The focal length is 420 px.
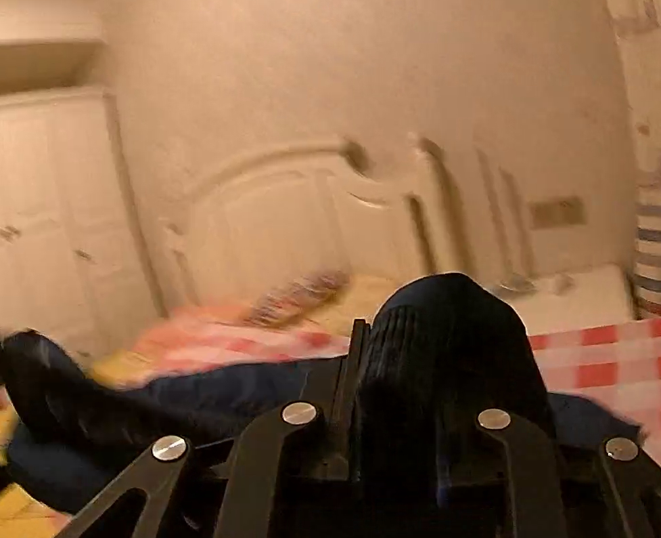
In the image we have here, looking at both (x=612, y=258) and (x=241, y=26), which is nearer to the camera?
(x=612, y=258)

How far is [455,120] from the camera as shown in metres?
1.249

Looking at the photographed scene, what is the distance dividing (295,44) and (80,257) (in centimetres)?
172.3

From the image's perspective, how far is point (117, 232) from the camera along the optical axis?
2.388 m

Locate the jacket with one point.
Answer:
[170,393]

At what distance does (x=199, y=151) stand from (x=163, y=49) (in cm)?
64.9

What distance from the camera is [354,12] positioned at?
1.306 m

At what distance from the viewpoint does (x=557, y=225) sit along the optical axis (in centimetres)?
117.5

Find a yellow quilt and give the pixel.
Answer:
(14,528)

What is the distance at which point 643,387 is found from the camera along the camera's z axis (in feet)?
1.272

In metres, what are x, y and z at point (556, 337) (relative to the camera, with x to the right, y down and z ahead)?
(0.355, 0.117, 0.591)

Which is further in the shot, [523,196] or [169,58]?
[169,58]

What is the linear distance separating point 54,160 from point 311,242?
1.729 metres

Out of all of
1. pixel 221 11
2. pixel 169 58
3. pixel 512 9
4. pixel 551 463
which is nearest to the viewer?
pixel 551 463

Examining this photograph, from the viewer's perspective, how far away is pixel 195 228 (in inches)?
80.83

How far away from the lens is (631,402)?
1.237ft

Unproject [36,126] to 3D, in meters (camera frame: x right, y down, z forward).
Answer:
(-1.809, -0.781, 1.956)

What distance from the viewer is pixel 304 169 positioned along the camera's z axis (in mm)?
1571

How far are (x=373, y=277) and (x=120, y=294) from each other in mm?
1684
